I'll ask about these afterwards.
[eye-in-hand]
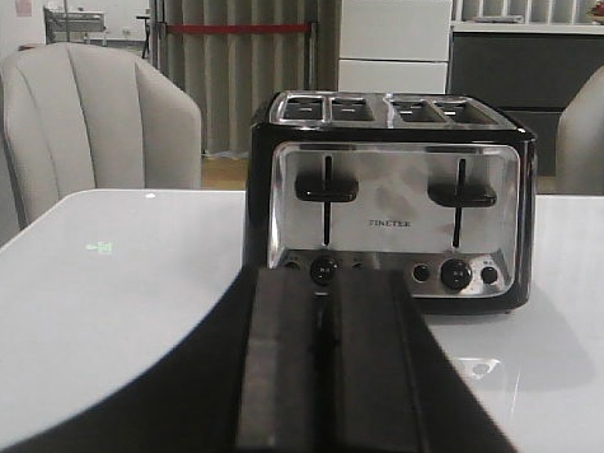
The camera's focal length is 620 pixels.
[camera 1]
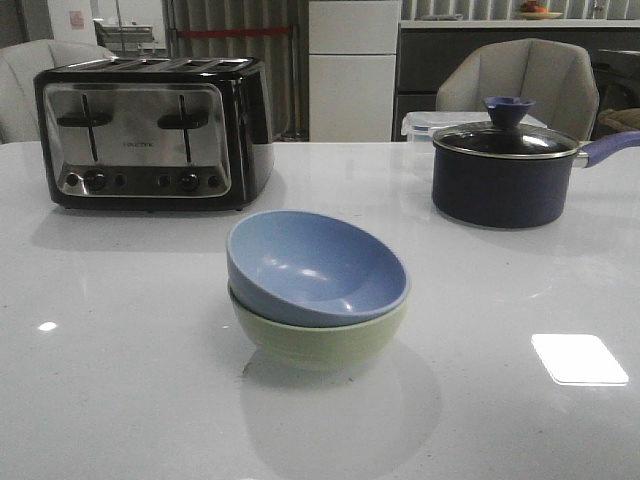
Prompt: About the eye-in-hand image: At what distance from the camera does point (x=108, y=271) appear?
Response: About 26.5 inches

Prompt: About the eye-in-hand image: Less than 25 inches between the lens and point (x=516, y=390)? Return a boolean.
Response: True

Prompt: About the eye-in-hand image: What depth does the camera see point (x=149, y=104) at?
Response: About 65.3 inches

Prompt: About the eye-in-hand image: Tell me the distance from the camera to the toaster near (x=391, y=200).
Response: About 21.3 inches

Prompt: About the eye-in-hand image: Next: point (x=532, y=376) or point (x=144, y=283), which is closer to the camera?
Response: Point (x=532, y=376)

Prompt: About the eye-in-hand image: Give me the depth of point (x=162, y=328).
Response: About 22.1 inches

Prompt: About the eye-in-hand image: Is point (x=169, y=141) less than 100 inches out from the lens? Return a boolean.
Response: True

